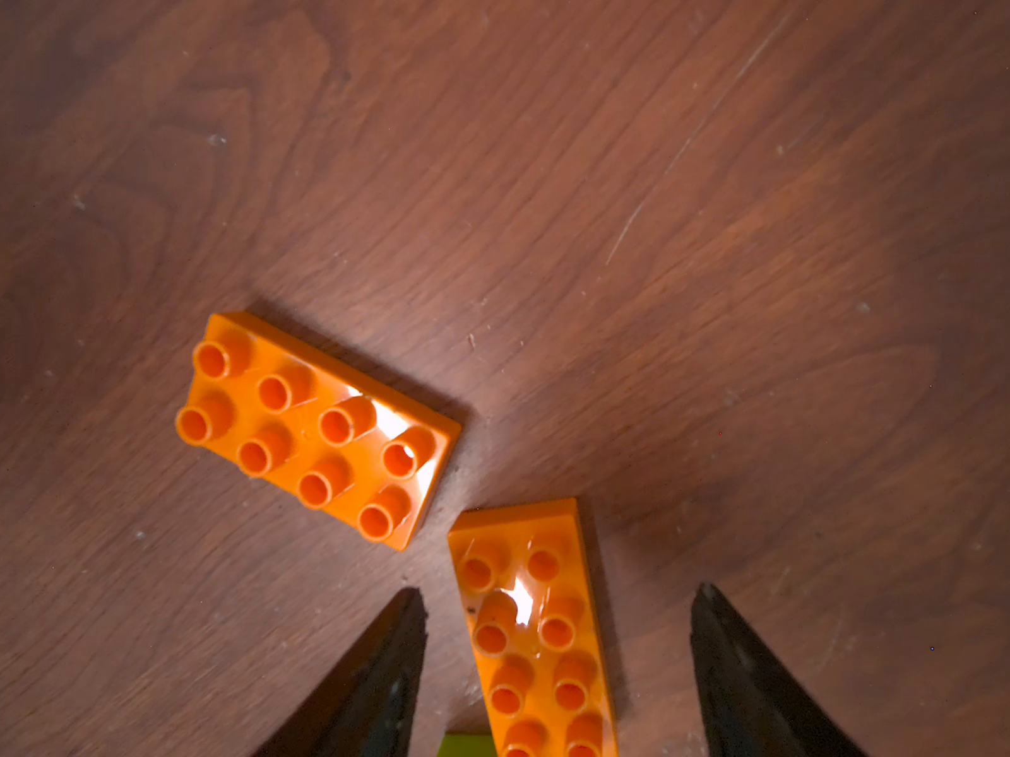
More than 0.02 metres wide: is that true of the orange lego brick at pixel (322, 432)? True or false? true
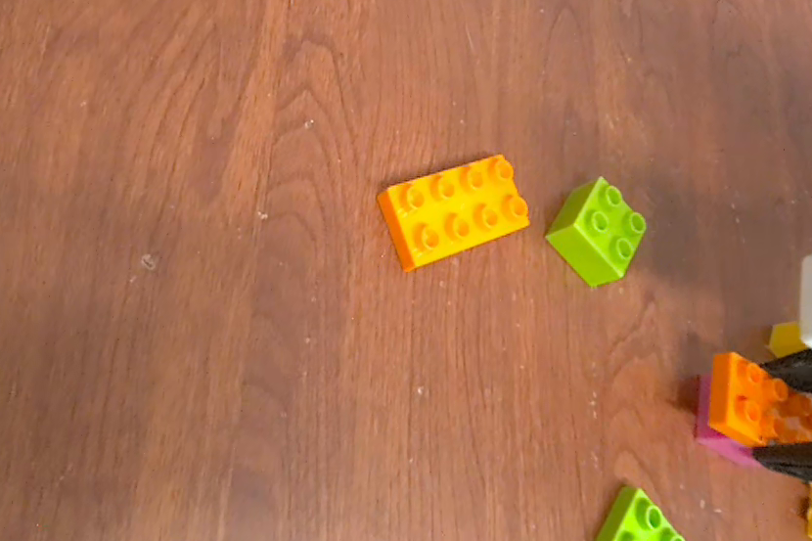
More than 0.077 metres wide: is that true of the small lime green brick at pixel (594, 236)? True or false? false
